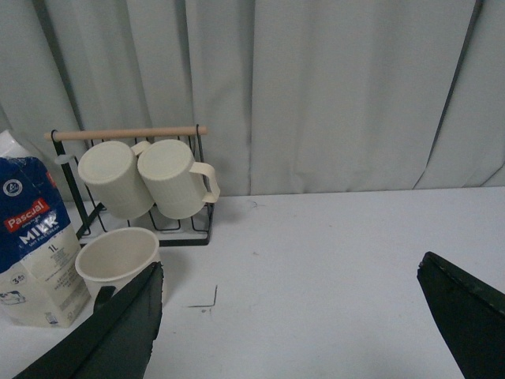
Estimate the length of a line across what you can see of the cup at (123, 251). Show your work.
Real size: about 9.5 cm
Edges: (84, 280), (152, 232)
Size in the image = sqrt((152 - 84)^2 + (280 - 232)^2) = 83 px
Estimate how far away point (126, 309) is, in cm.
8.0
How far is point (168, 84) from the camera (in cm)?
48.4
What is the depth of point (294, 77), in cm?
48.9
